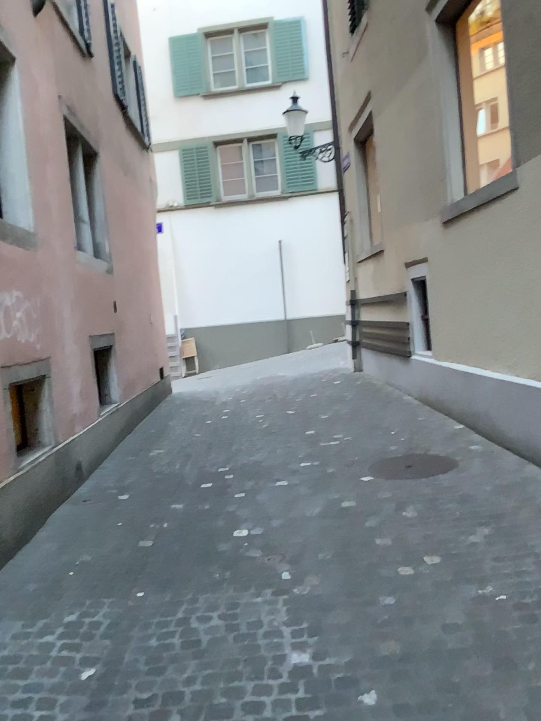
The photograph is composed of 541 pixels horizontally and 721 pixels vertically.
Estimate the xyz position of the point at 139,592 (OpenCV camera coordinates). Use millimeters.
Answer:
(-668, 1183, 3482)

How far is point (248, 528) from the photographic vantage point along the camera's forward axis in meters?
4.31

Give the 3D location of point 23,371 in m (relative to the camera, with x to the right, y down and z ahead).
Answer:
(-1.64, 0.07, 4.53)

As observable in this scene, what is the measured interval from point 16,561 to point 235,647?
5.51 feet

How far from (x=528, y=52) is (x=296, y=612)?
12.3 feet

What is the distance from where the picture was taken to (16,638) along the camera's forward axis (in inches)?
119

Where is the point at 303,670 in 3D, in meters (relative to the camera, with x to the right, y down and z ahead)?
(0.13, 1.19, 2.64)

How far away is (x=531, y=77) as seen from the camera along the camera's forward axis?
4.52 m

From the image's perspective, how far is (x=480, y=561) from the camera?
343 cm

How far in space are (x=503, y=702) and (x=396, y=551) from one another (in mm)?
1365

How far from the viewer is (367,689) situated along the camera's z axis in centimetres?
247

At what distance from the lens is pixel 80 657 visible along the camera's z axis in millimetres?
2878

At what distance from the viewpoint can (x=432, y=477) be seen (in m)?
4.89

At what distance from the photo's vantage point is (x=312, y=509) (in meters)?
4.52

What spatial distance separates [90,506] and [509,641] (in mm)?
3147

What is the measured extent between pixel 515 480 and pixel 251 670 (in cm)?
271

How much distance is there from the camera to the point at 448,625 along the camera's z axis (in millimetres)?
2854
